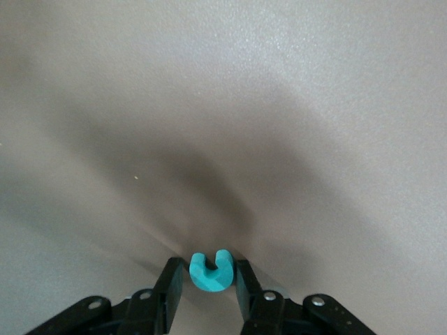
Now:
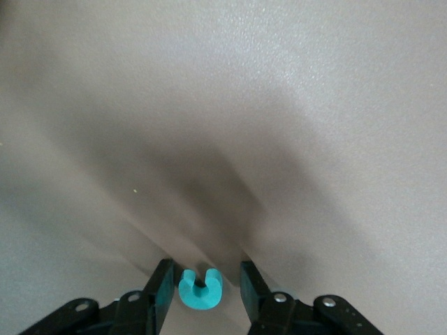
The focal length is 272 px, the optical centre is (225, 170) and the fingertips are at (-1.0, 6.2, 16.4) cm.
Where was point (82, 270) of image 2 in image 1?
[93, 265]
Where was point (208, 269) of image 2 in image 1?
[218, 251]
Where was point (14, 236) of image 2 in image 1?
[24, 236]
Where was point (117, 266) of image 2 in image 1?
[127, 262]
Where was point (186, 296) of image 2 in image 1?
[198, 278]
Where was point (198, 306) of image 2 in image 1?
[210, 288]
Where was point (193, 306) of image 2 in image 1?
[205, 288]
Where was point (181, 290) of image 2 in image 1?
[192, 273]
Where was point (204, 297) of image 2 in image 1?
[215, 278]
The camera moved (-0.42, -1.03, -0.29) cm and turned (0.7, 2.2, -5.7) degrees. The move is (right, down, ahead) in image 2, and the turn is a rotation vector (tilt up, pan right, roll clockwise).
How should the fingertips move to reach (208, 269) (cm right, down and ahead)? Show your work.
Same point in image 1: (218, 251)
Lens distortion: small
Corrected for the turn = (218, 251) rotated by (-0.7, -2.2, 5.7) degrees = (199, 253)
Disparity in y = 253 − 269 = -16 px
Pixels from centre = 253 − 170 = 83 px
Depth = (focal length × move down − pixels from centre × move ahead) ÷ disparity = (272 × (-1.03) − 83 × (-0.29)) ÷ (-16) = (-280.16 − (-24.07)) ÷ (-16) = -256.09 ÷ (-16) = 16.0 cm
Right of the camera = (x − centre x) × depth ÷ focal length = (208 − 225) × 16.0 ÷ 272 = -1.0 cm
Down from the camera = (y − centre y) × depth ÷ focal length = (269 − 170) × 16.0 ÷ 272 = 5.8 cm
Offset = (right, down, depth) − fingertips = (-1.0, 5.8, 16.0) − (-1.0, 6.2, 16.4) = (0.0, -0.4, -0.4) cm
Between the fingers? yes
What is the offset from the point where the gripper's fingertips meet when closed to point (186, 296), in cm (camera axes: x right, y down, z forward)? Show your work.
Same point in image 1: (198, 278)
Lens distortion: small
Corrected for the turn = (198, 278) rotated by (-0.7, -2.2, 5.7) degrees = (176, 279)
Disparity in y = 279 − 296 = -17 px
Pixels from centre = 279 − 170 = 109 px
Depth = (focal length × move down − pixels from centre × move ahead) ÷ disparity = (272 × (-1.03) − 109 × (-0.29)) ÷ (-17) = (-280.16 − (-31.61)) ÷ (-17) = -248.55 ÷ (-17) = 14.6 cm
Right of the camera = (x − centre x) × depth ÷ focal length = (186 − 225) × 14.6 ÷ 272 = -2.1 cm
Down from the camera = (y − centre y) × depth ÷ focal length = (296 − 170) × 14.6 ÷ 272 = 6.8 cm
Offset = (right, down, depth) − fingertips = (-2.1, 6.8, 14.6) − (-1.0, 6.2, 16.4) = (-1.1, 0.6, -1.8) cm
Between the fingers? yes
